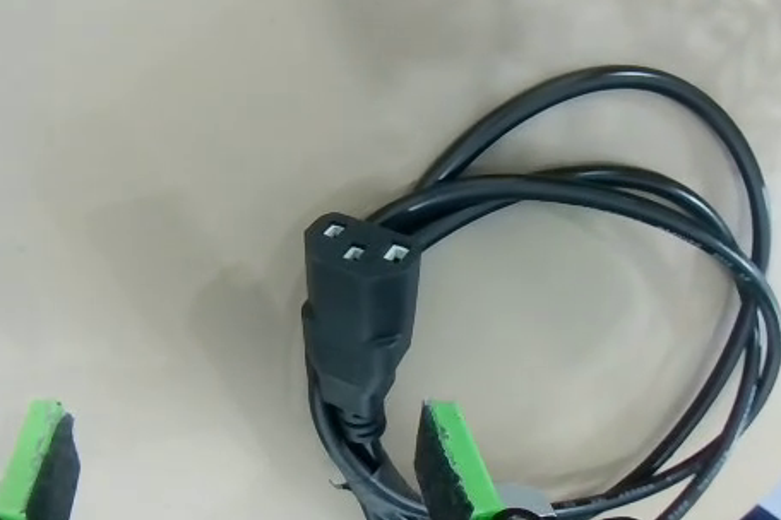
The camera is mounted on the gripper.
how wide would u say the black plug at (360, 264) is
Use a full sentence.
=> The span of the black plug at (360, 264) from edge to edge is 2.3 cm.
